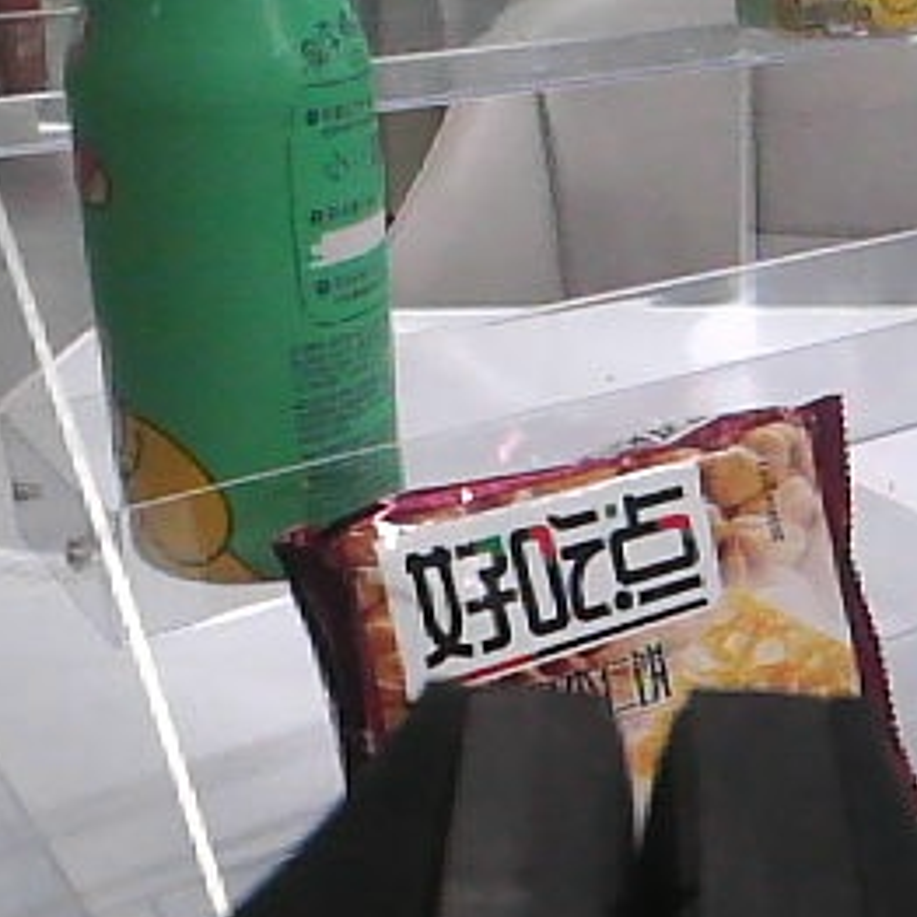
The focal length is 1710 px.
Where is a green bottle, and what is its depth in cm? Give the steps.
Pixel: (218, 64)
Edges: (76, 132), (371, 98)
Span in the image = √((371 − 76)² + (132 − 98)²) = 297 px
Actual span ≈ 6.2 cm
Distance from the camera = focal length × actual span / span in the image = 1710 × 6.2 / 297 = 35.7 cm
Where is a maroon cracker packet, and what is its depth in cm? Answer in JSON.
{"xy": [663, 568], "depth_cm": 38.3}
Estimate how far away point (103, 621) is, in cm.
36.2
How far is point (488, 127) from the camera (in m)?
1.033
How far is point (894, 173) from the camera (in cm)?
106.5
